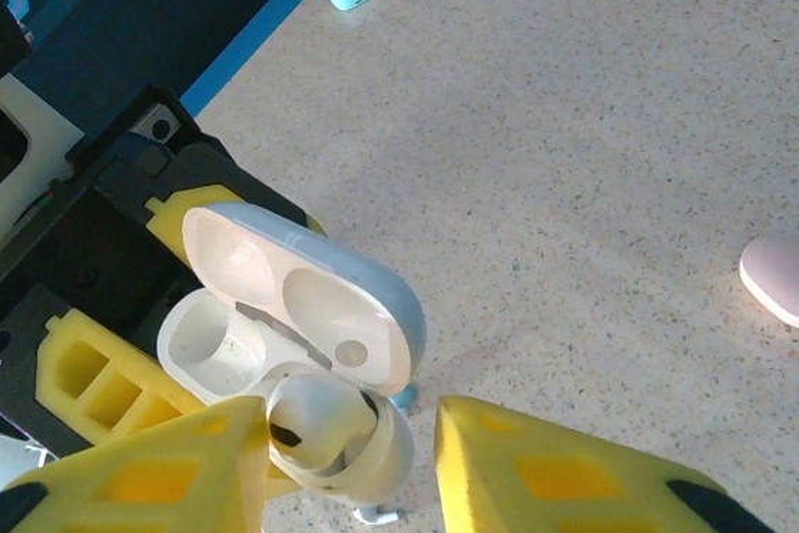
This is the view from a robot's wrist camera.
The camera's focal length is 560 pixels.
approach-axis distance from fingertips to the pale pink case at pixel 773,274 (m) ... 0.211
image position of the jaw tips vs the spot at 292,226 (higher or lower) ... lower
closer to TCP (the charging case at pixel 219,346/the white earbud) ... white earbud
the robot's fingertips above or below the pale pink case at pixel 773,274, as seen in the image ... below
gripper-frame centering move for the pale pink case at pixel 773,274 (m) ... right: 0.252 / down: 0.104
